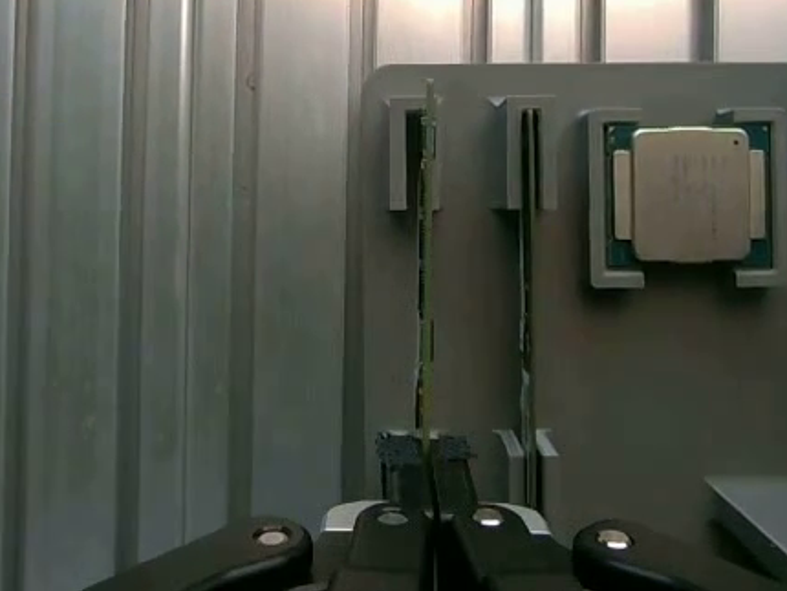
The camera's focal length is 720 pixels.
Question: In a per-half count of items, which half's total, right or left, does the square silver processor not add to?
Answer: Left

Question: To set a sponge in the opposite half of the image from the square silver processor, should the robot put it in the left or right half?
Answer: Left

